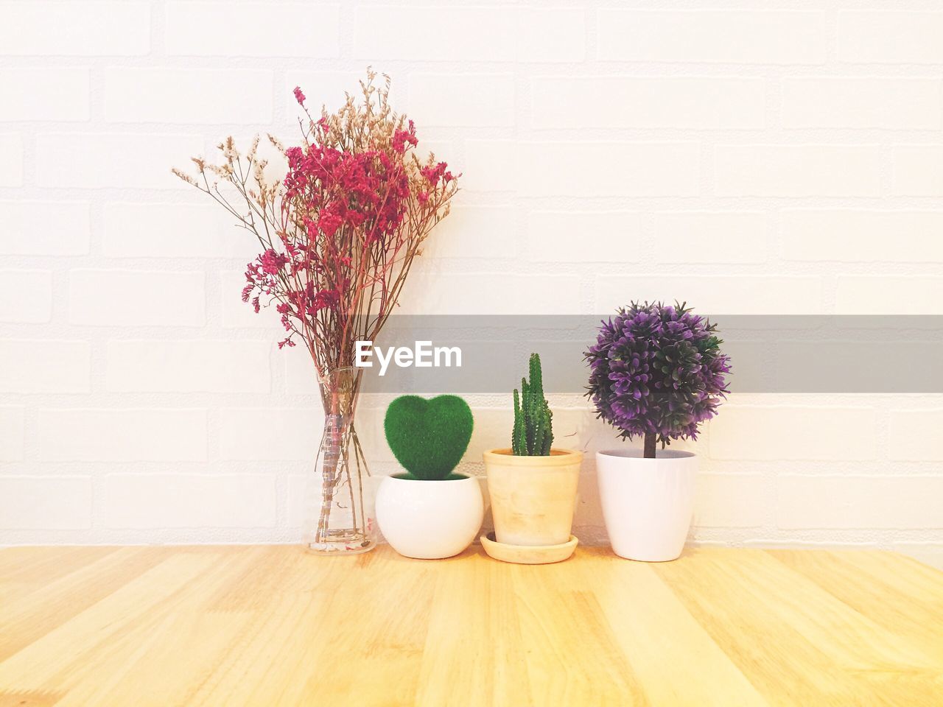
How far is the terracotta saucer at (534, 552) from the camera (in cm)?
97.0
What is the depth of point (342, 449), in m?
1.015
